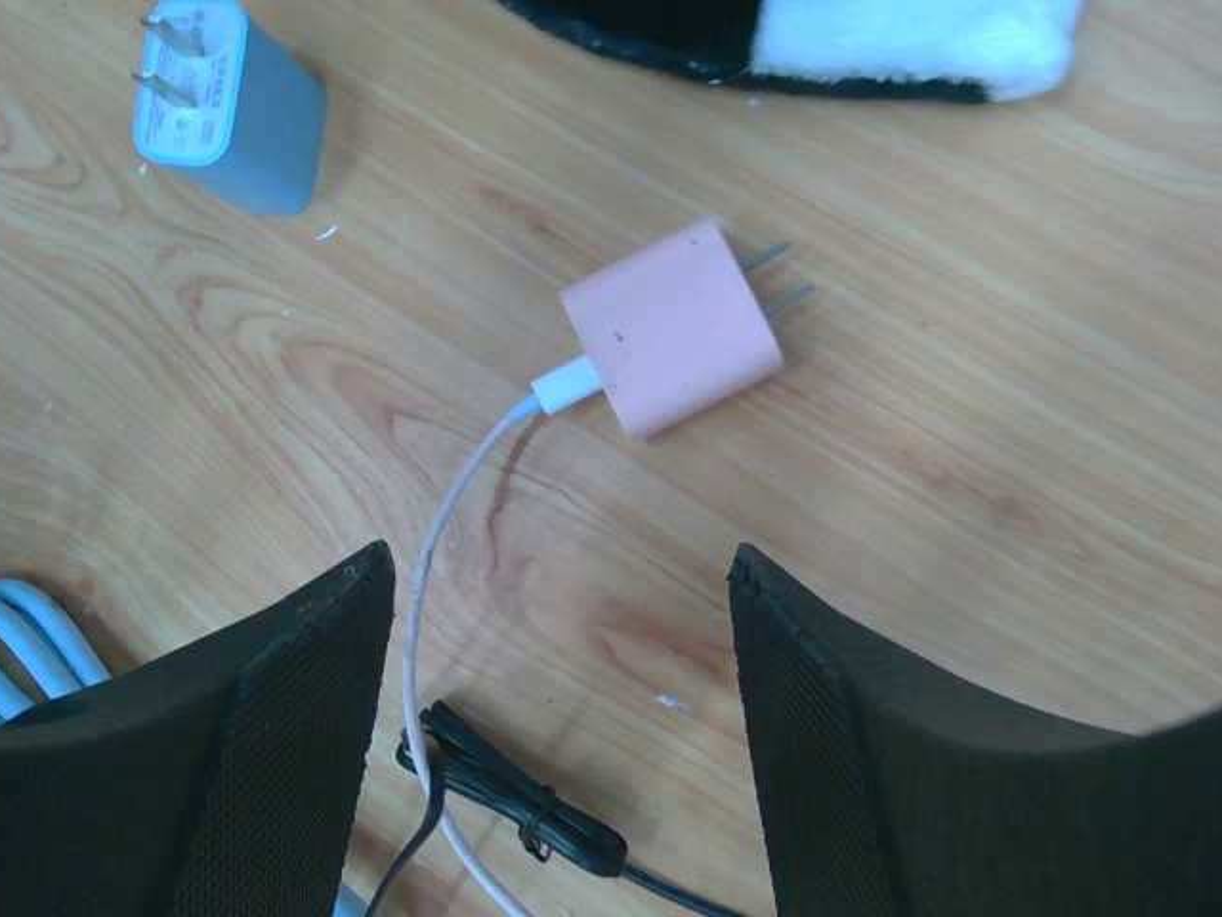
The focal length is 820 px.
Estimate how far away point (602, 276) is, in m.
0.200
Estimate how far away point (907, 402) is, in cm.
21.3
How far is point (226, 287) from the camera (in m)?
0.242
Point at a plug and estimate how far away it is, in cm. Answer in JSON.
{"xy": [228, 96], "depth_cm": 19.8}
